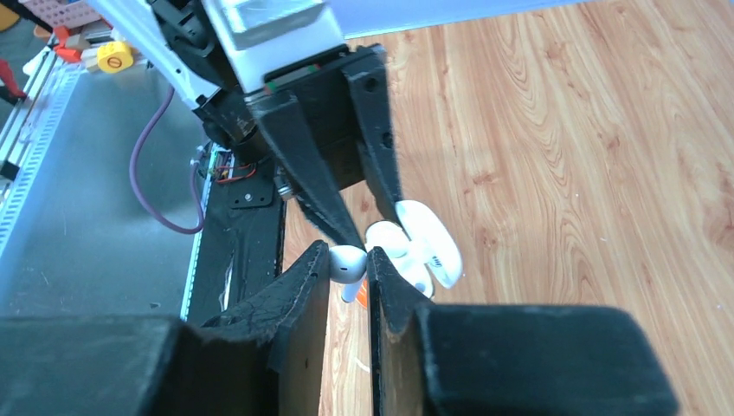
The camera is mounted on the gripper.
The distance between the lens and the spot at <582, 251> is 45.0 centimeters.
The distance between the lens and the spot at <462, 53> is 62.3 centimeters.
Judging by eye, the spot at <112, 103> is 70.9 centimeters from the camera.
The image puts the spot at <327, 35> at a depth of 18.8 centimeters.
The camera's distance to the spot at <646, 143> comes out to 49.9 centimeters.
